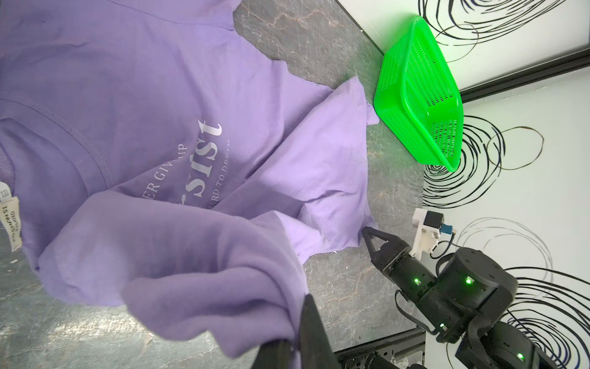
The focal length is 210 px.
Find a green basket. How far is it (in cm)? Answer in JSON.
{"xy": [418, 105], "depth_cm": 69.2}
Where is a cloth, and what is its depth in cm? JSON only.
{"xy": [183, 169], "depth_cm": 26.8}
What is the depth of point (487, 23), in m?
0.51
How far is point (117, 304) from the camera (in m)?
0.21
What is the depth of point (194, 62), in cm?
28.3
